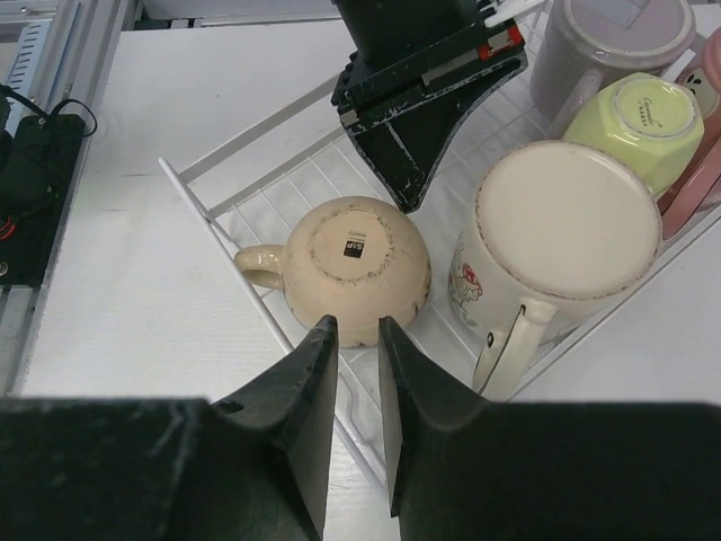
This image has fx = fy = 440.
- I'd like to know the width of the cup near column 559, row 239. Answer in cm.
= 9.0
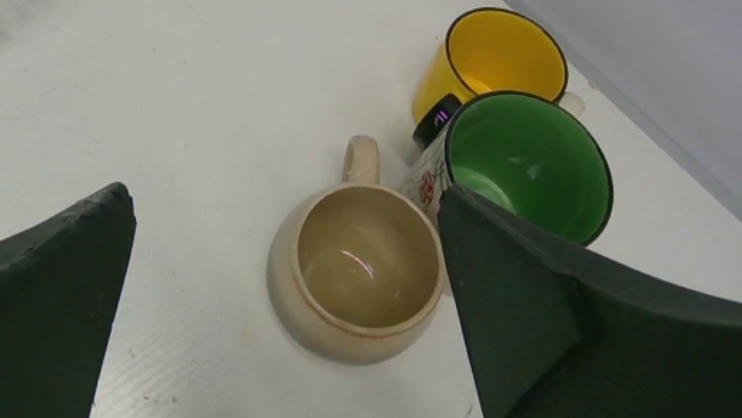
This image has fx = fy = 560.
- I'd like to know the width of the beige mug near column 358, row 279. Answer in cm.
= 9.2
